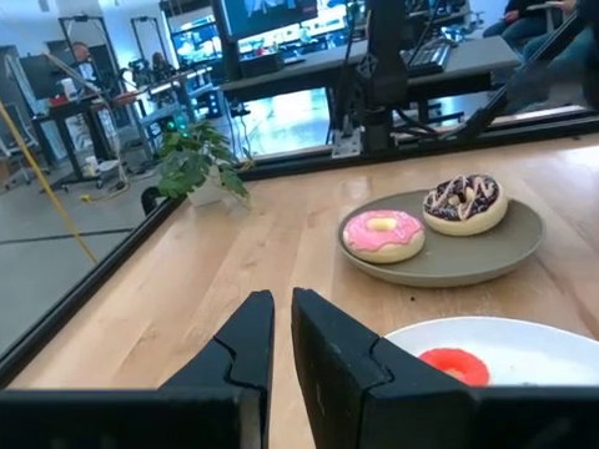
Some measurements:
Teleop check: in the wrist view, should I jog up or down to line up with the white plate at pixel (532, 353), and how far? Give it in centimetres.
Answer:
Down 11.9 centimetres.
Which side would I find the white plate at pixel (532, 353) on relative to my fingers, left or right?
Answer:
Right.
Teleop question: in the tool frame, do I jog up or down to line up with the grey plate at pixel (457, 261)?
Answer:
Down.
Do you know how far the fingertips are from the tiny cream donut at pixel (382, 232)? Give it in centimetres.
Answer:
34.5 centimetres.
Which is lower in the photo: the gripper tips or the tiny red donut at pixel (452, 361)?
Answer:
The tiny red donut at pixel (452, 361).
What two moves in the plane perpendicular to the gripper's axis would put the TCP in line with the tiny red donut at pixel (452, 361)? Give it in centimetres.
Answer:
Right 13.3 centimetres, down 12.1 centimetres.
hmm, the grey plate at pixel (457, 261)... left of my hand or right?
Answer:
Right.
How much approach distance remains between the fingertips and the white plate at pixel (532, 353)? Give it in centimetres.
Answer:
13.3 centimetres.
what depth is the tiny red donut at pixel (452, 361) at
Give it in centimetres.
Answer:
27.1 centimetres.
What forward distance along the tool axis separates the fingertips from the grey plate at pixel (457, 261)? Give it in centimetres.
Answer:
26.8 centimetres.
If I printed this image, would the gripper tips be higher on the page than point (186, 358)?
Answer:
Yes.
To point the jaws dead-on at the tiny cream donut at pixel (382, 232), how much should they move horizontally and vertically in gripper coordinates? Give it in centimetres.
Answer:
Right 13.8 centimetres, down 9.4 centimetres.
